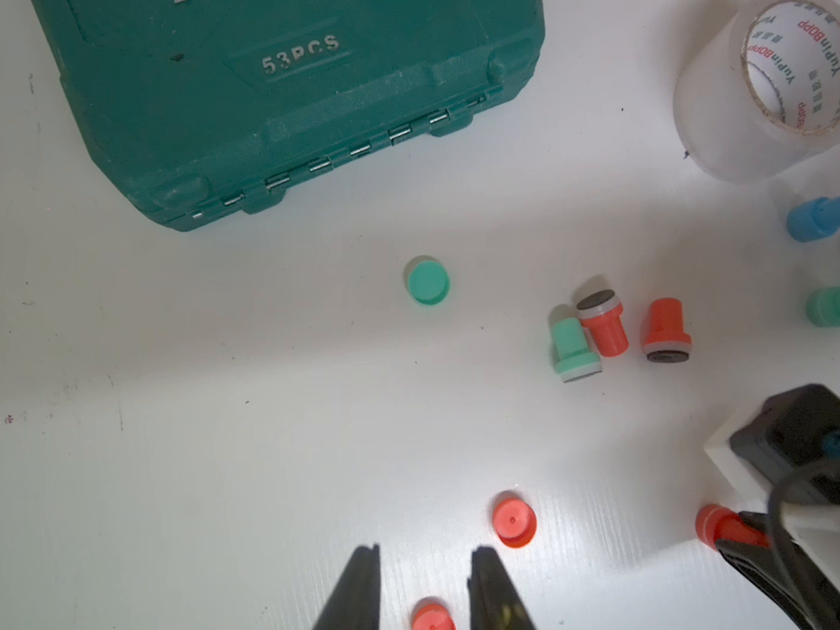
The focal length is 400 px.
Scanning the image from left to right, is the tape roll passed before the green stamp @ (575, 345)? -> No
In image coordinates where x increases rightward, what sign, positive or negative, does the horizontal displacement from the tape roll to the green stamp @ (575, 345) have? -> Negative
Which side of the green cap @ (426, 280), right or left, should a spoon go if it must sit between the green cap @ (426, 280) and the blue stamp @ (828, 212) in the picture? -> Right
